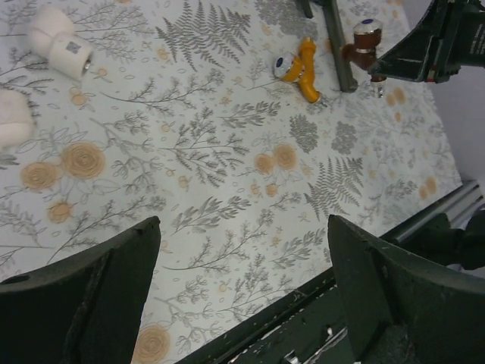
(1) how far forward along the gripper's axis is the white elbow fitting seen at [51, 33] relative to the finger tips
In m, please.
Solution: 0.204
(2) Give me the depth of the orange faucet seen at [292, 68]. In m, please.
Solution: 0.426
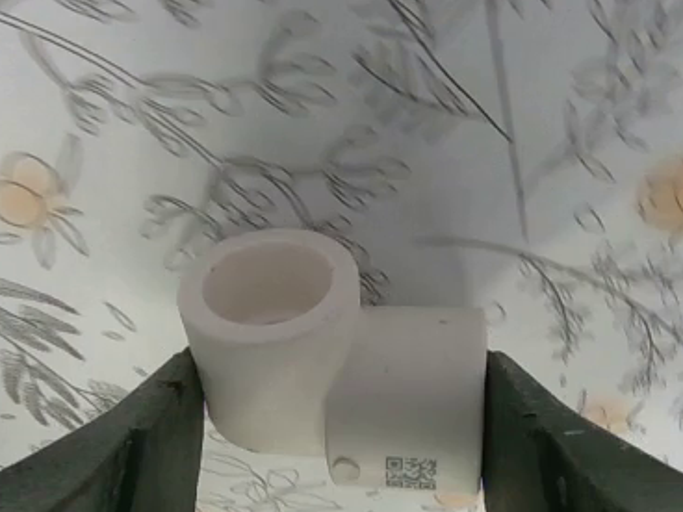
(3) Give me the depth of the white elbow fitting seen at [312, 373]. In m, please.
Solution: 0.126
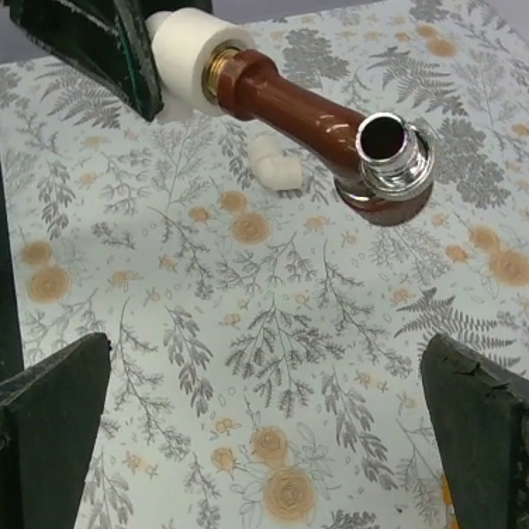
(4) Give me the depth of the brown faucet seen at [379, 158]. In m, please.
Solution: 0.157
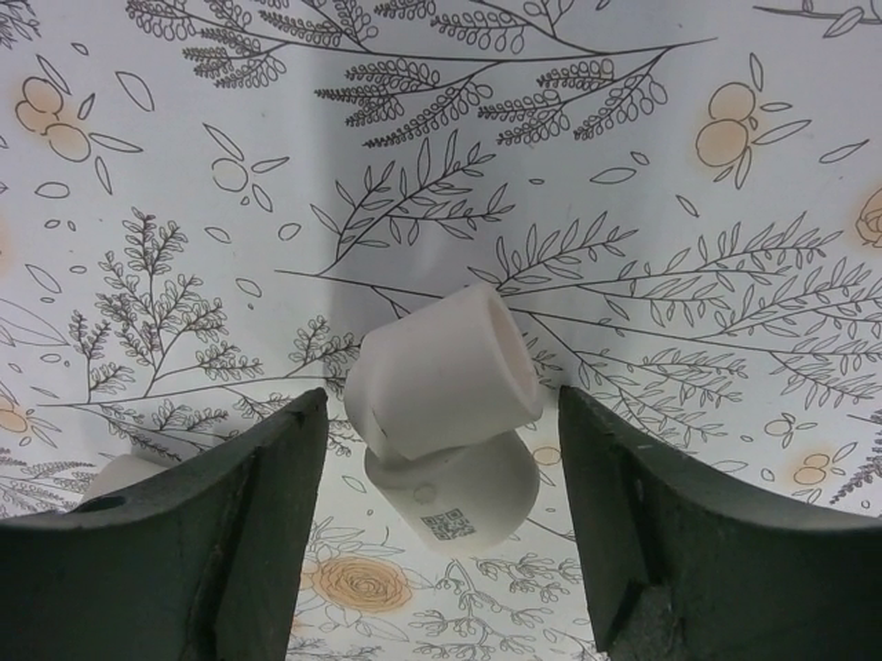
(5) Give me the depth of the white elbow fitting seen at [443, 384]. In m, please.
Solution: 0.112
